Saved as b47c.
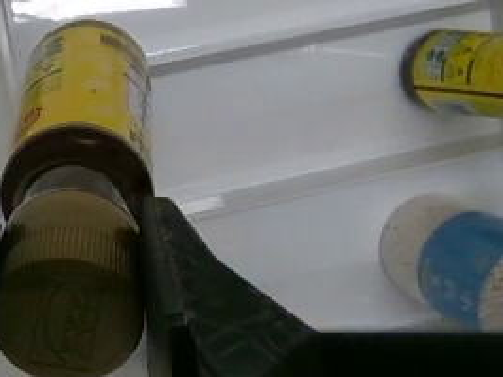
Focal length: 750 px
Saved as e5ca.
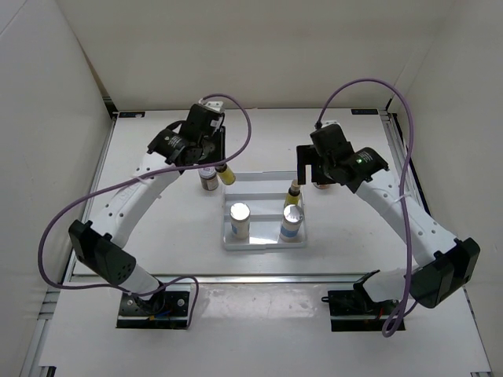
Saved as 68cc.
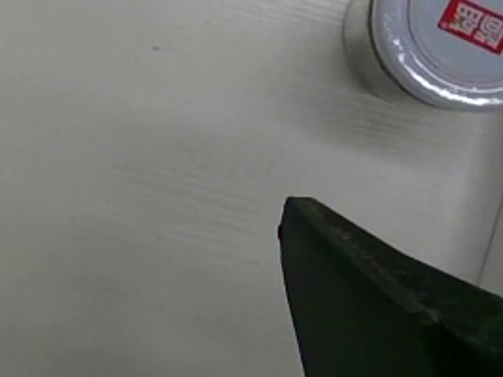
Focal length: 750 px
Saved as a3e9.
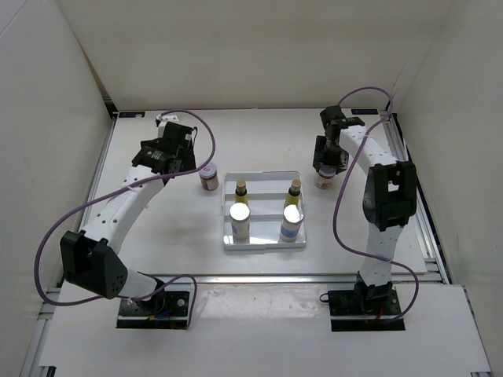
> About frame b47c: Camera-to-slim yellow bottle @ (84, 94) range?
18.9cm
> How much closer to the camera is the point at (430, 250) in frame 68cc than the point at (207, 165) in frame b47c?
6.0cm
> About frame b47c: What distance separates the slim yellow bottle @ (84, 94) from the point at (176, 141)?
20.8cm
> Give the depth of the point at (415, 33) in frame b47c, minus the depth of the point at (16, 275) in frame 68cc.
8.0cm
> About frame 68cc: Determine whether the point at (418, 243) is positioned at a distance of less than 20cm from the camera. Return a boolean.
False
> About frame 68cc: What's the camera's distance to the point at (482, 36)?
24.1cm
